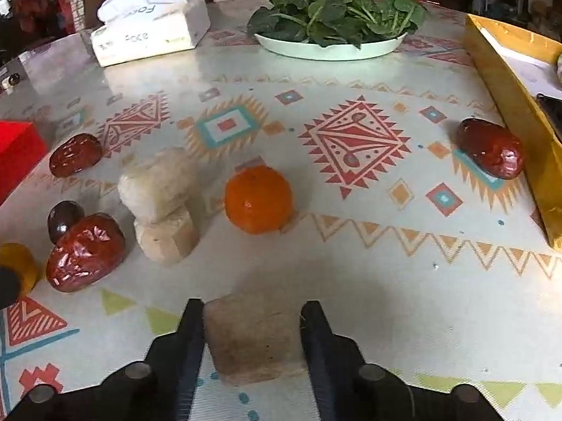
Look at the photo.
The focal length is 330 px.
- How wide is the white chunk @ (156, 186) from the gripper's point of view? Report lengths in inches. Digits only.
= 1.0
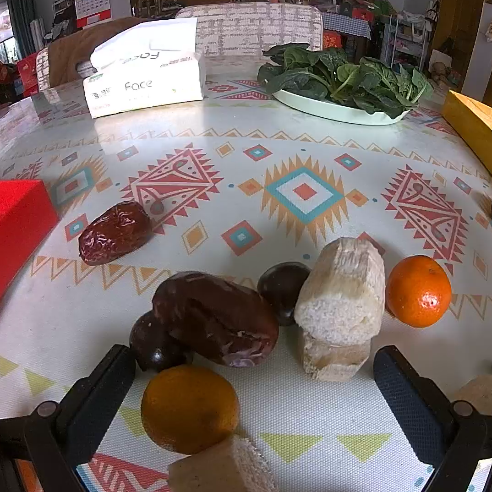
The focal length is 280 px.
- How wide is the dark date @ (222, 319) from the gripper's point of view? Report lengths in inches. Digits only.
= 1.0
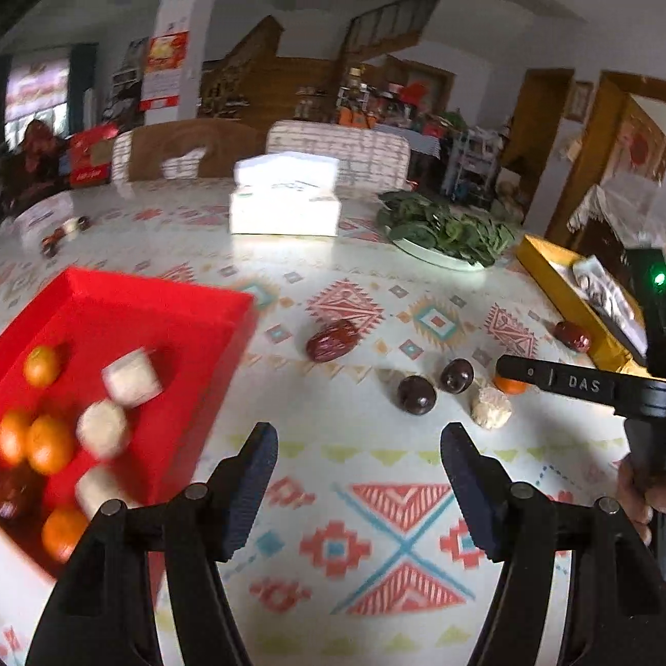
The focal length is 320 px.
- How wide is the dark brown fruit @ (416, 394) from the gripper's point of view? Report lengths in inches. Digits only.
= 1.1
